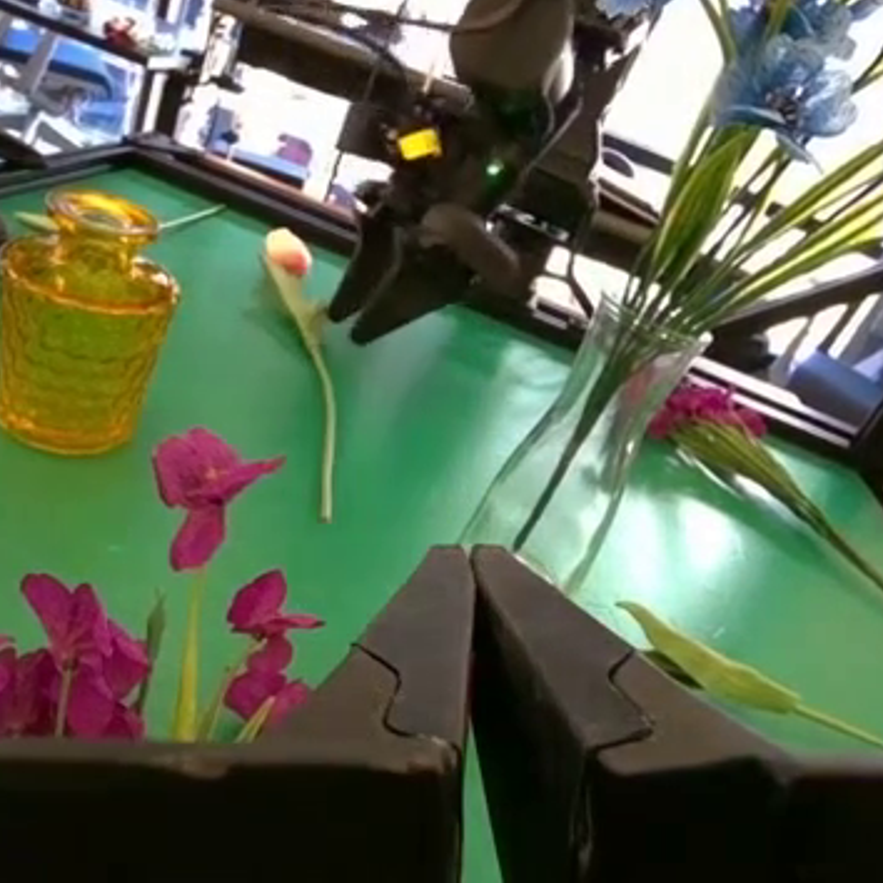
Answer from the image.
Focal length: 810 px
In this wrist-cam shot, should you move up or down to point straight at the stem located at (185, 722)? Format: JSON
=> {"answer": "down"}
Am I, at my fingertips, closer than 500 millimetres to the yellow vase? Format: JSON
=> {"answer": true}
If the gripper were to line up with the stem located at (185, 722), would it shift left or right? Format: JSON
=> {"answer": "left"}
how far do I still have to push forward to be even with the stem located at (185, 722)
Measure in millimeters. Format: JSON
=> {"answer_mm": 110}
